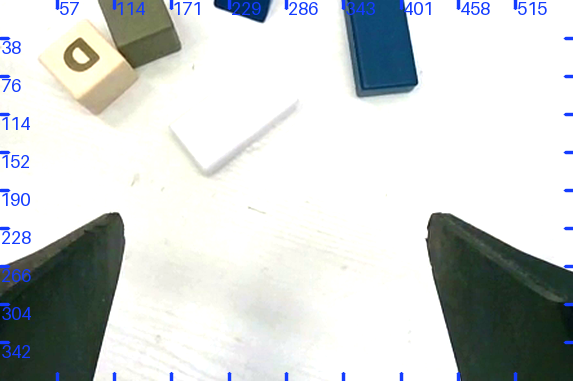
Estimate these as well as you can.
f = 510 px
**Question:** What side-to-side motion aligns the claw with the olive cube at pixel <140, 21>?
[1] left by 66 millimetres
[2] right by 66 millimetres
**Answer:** 1

